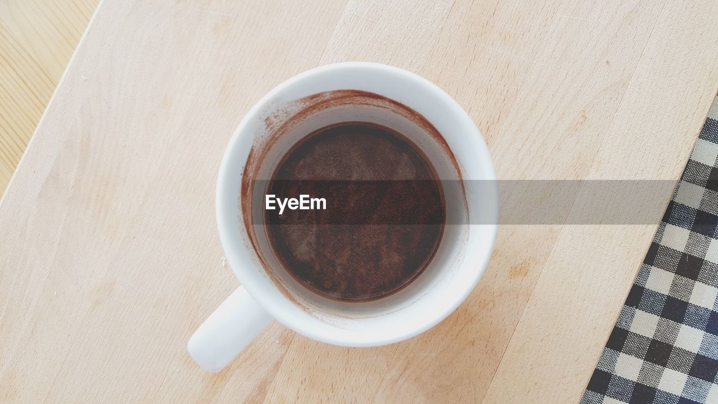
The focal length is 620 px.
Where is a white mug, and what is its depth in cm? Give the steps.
Location: (276, 281)
Edge pixels: (200, 363), (454, 101)
Apparent size = sqrt((454 - 200)^2 + (363 - 101)^2) = 365 px
Physical size: about 12.0 cm
Distance from the camera = focal length * physical size / apparent size = 620 * 12.0 / 365 = 20.4 cm
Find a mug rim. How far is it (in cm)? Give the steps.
Location: (235, 206)
Edge pixels: (220, 234), (493, 169)
Apparent size = sqrt((493 - 220)^2 + (234 - 169)^2) = 281 px
Physical size: about 8.8 cm
Distance from the camera = focal length * physical size / apparent size = 620 * 8.8 / 281 = 19.4 cm
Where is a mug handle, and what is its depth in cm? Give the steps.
Location: (228, 330)
Edge pixels: (197, 363), (256, 302)
Apparent size = sqrt((256 - 197)^2 + (363 - 302)^2) = 85 px
Physical size: about 2.8 cm
Distance from the camera = focal length * physical size / apparent size = 620 * 2.8 / 85 = 20.4 cm
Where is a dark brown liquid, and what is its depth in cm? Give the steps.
Location: (356, 212)
Edge pixels: (337, 298), (376, 125)
Apparent size = sqrt((376 - 337)^2 + (298 - 125)^2) = 177 px
Physical size: about 6.9 cm
Distance from the camera = focal length * physical size / apparent size = 620 * 6.9 / 177 = 24.2 cm
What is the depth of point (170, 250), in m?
0.251
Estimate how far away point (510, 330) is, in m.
0.248
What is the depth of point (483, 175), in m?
0.197
